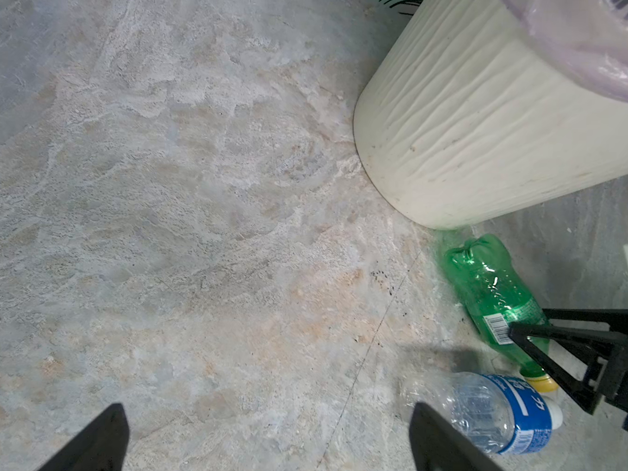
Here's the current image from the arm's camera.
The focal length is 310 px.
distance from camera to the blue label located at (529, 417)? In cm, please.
~31.5 cm
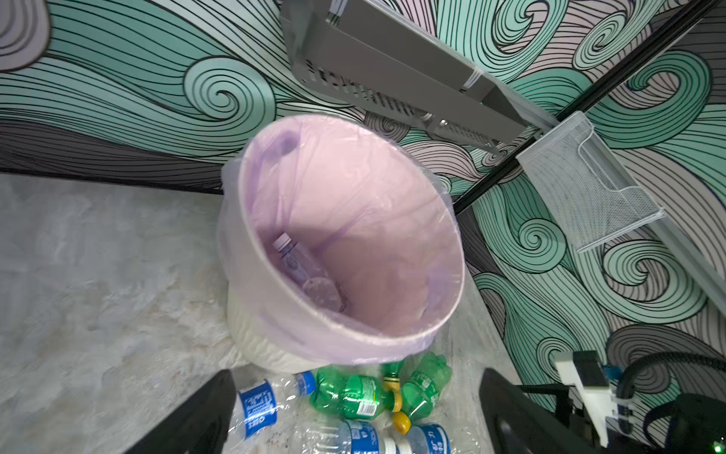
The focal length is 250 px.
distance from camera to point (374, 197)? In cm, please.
~41.0 cm
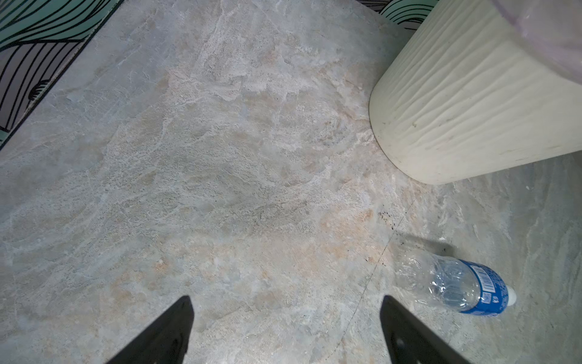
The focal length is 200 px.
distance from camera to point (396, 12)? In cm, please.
~46.0 cm
